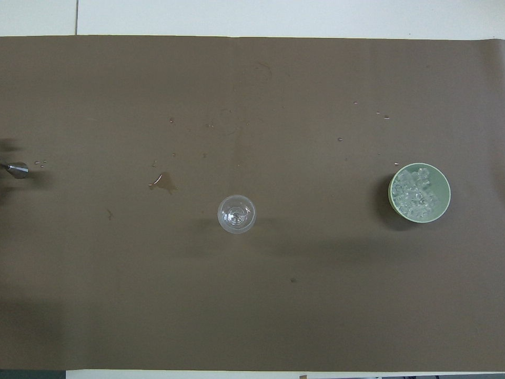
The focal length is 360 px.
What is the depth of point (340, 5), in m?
0.915
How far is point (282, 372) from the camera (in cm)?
81.2
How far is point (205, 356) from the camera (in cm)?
81.4
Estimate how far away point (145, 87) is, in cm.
88.7
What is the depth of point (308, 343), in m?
0.816
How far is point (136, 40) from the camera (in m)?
0.891
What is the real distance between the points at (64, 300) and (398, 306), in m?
0.758
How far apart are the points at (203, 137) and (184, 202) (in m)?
0.166
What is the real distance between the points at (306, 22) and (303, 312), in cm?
70.6
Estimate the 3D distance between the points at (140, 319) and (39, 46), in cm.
71.0
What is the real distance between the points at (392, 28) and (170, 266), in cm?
80.1
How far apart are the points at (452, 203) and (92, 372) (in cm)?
90.8
